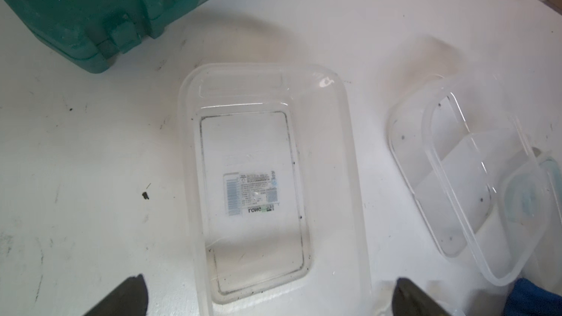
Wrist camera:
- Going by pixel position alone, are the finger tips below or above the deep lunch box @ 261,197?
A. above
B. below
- B.
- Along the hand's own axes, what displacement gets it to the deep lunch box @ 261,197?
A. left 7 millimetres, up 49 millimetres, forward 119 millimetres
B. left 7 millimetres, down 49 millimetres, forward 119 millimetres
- B.
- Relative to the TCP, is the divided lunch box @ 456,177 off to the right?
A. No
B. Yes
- B.
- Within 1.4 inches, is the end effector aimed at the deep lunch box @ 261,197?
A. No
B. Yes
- A.
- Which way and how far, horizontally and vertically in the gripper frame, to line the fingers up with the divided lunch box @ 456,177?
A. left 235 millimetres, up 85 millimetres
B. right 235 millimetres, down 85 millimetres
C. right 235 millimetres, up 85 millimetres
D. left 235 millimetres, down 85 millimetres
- B.
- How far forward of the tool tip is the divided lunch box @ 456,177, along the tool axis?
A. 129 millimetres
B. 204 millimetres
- B.
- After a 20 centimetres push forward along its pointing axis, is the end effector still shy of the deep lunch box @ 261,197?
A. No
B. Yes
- A.
